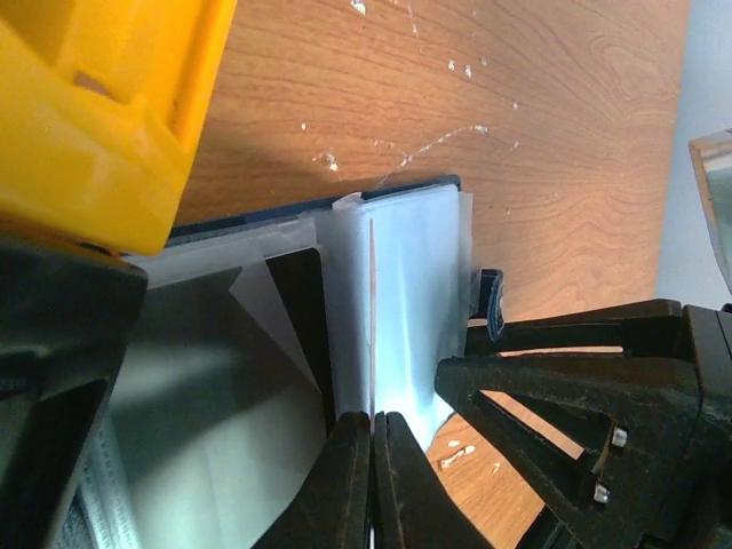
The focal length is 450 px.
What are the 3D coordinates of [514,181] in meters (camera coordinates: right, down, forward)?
(0.075, -0.047, 0.221)

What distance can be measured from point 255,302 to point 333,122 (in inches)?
2.21

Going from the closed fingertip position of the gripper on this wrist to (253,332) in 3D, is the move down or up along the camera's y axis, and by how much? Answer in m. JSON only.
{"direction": "up", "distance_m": 0.021}

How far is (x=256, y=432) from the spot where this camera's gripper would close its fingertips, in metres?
0.038

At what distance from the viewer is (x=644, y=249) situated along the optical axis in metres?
0.479

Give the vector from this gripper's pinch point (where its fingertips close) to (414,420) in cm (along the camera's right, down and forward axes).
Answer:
(1.8, 1.8, 6.7)

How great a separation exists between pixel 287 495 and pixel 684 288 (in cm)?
62.5

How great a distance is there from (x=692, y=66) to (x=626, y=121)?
283 millimetres

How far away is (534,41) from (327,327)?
0.599ft

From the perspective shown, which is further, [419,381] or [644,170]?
[644,170]

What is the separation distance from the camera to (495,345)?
0.605 ft

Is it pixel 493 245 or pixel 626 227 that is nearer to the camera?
pixel 493 245

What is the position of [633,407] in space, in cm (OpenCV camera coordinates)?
(7.3, 3.5, 11.9)

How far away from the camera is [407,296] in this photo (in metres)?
0.149

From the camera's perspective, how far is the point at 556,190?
0.264m

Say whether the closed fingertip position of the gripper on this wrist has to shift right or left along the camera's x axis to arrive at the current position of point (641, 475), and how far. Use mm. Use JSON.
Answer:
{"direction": "right", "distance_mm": 75}

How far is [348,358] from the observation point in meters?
0.130

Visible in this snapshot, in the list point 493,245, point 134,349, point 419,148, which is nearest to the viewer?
point 134,349

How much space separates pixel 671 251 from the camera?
0.574 metres

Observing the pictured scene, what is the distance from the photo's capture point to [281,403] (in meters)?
0.123

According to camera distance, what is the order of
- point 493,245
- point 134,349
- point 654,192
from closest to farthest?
point 134,349
point 493,245
point 654,192

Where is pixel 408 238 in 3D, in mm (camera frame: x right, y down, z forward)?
(15, -12, 145)

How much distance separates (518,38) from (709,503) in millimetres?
193

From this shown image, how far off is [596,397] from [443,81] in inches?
4.69

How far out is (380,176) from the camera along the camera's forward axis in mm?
146

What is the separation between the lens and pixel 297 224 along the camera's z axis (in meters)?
0.118

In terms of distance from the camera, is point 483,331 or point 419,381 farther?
point 483,331
